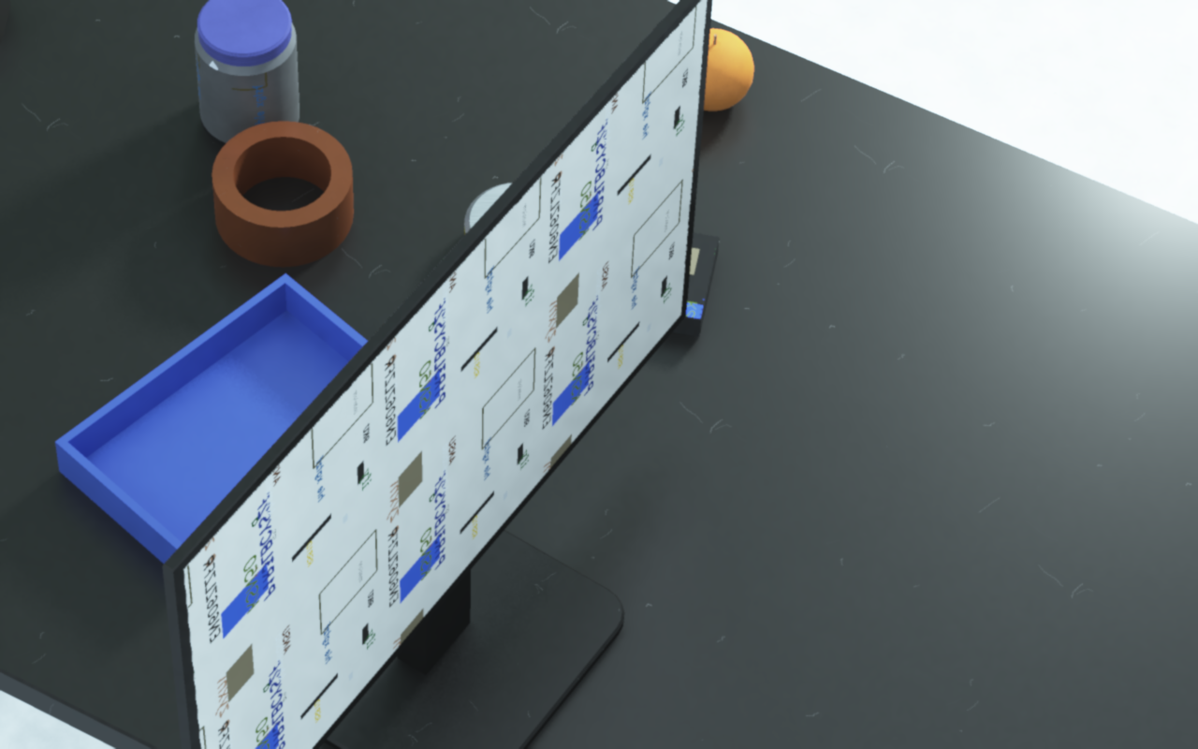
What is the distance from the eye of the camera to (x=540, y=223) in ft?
7.754

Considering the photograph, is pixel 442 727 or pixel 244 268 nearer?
pixel 442 727

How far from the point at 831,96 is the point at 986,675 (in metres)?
0.562

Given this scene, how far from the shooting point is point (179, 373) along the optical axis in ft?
9.062

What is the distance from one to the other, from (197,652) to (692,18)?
0.547 m

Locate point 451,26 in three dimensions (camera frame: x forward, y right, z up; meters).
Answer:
(3.017, -0.121, 0.285)

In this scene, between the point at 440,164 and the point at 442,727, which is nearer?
the point at 442,727

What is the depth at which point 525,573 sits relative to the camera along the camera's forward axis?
8.780 feet

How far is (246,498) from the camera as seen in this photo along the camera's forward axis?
2165mm

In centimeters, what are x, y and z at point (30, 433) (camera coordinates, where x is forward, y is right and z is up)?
(275.0, -42.5, -4.4)

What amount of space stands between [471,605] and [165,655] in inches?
8.75

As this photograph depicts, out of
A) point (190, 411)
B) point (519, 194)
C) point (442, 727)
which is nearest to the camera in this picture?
point (519, 194)

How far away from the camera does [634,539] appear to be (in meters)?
2.710

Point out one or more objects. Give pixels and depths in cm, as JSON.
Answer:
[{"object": "monitor", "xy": [444, 450], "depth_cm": 240.8}]

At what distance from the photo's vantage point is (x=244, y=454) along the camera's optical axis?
8.994 ft

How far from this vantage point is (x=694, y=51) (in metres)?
2.459

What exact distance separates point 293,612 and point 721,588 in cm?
46.6

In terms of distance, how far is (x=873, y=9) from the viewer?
4.188 m
